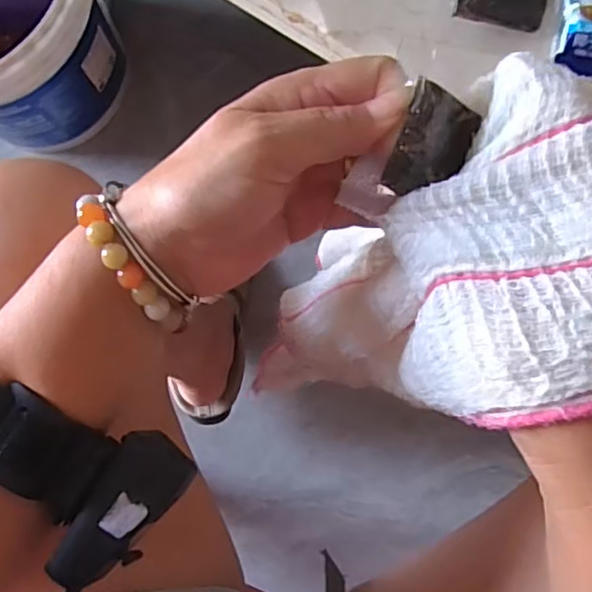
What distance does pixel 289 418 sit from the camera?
762 mm

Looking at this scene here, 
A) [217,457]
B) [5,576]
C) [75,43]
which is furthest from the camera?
[217,457]

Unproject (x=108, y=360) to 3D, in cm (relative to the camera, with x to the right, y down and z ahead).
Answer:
(-7.7, 2.6, 24.5)

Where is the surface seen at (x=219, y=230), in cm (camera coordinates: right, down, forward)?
(-2.9, -2.4, 22.5)

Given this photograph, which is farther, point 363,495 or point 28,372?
point 363,495

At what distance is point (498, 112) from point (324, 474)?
600mm

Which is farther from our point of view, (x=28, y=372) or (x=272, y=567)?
(x=272, y=567)

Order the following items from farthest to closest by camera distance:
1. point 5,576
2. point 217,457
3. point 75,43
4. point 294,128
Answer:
point 217,457 → point 75,43 → point 5,576 → point 294,128

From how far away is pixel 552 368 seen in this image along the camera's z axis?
0.213 m

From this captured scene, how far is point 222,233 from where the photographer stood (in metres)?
0.228

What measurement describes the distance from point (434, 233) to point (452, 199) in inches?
0.55

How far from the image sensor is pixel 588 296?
0.692ft

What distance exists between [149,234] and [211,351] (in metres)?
0.419

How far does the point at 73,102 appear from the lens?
66.4cm

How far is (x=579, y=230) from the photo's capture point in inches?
8.43

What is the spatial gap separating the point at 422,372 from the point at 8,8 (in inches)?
23.97

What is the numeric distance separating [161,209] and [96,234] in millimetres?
27

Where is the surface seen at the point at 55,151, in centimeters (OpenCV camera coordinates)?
(-31.0, -18.5, 75.6)

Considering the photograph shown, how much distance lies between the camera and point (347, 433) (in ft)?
2.536

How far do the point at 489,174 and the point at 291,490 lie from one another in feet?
1.957

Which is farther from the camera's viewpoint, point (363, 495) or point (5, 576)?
point (363, 495)

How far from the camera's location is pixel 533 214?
0.726ft

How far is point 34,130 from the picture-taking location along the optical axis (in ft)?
2.201
